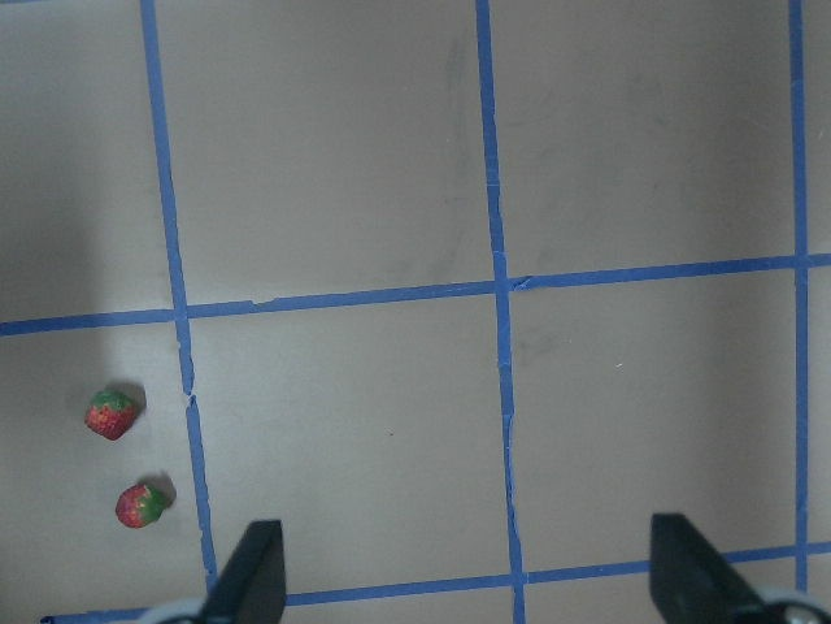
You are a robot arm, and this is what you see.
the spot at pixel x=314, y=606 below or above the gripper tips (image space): below
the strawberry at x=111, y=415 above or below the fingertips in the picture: above
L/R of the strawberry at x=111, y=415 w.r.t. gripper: left
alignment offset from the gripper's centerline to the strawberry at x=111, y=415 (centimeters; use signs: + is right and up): -23, -4
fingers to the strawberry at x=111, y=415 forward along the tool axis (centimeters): 27
